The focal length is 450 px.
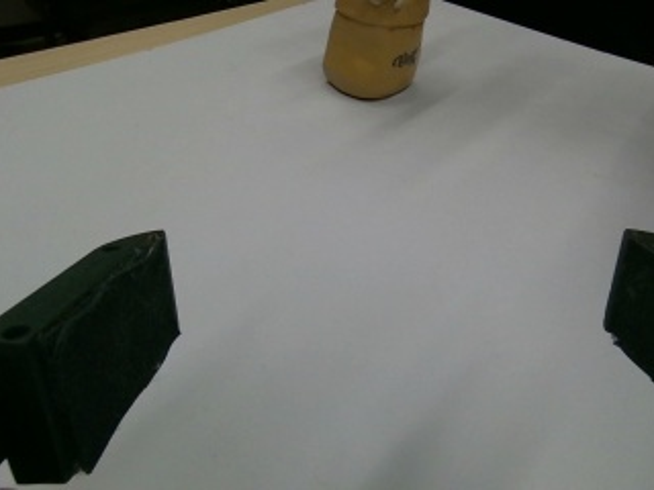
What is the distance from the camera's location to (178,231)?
239mm

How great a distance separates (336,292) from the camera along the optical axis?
8.53 inches

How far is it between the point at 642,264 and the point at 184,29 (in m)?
0.49

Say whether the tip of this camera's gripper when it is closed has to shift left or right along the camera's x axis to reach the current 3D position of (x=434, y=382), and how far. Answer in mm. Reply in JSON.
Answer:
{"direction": "right", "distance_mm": 27}

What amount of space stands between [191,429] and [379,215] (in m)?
0.15

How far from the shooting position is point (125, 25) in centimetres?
110.3

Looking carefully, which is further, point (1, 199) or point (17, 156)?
point (17, 156)

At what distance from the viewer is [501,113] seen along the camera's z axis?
0.37 m

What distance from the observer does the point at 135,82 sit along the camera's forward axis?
0.35 m

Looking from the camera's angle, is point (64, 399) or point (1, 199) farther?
point (1, 199)

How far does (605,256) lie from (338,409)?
187mm

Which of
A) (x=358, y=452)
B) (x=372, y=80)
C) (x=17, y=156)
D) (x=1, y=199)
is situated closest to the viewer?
(x=358, y=452)

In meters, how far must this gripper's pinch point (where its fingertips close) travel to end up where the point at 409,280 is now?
0.12

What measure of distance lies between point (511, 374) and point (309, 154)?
0.19m

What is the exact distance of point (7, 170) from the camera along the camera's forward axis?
264 millimetres

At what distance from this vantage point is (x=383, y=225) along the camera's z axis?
25.5cm

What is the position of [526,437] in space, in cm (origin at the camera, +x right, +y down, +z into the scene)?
(7.9, 7.7, 17.0)

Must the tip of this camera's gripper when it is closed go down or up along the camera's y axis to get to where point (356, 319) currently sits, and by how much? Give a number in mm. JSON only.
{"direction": "down", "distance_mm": 27}

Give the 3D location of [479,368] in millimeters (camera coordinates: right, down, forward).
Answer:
(67, 55, 191)

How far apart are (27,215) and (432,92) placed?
12.32 inches

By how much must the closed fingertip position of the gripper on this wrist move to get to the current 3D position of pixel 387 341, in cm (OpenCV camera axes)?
(0.9, 3.6, 8.6)

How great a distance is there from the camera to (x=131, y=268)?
7.9cm

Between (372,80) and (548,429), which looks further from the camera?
(372,80)

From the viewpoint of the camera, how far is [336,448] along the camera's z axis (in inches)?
6.44

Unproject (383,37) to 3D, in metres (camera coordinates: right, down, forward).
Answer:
(0.043, -0.157, 0.333)

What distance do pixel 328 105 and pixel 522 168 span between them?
0.16 meters

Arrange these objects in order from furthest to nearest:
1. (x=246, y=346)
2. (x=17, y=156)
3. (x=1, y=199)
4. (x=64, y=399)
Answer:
(x=17, y=156) → (x=1, y=199) → (x=246, y=346) → (x=64, y=399)
